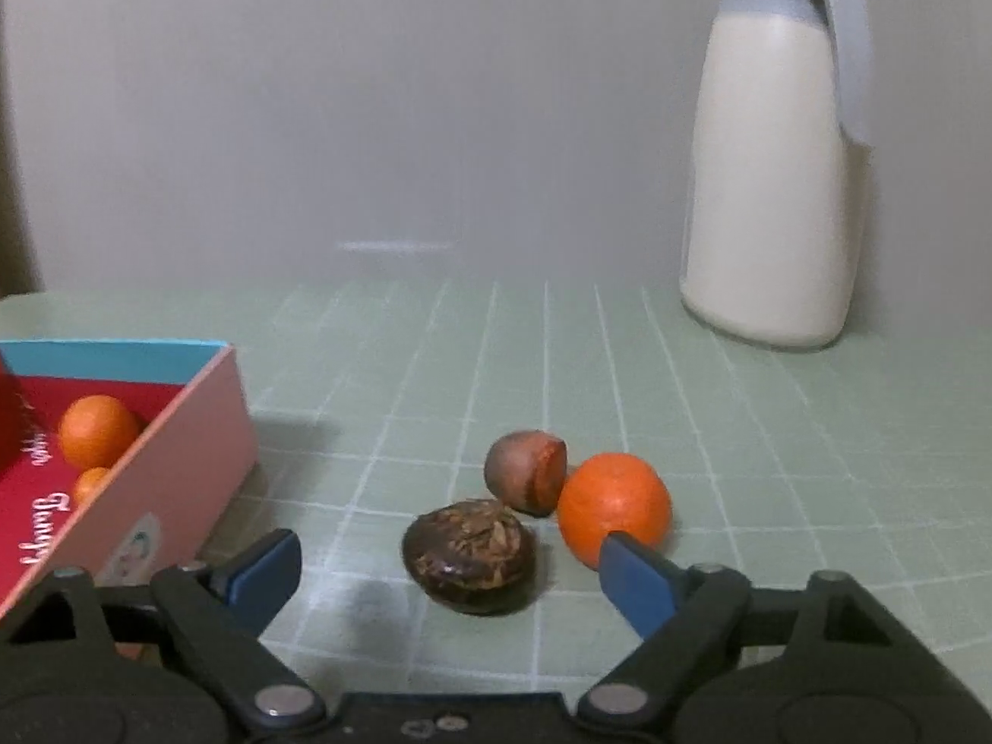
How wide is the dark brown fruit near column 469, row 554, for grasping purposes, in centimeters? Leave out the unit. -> 4.1
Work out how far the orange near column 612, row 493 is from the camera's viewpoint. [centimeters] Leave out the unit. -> 17.1
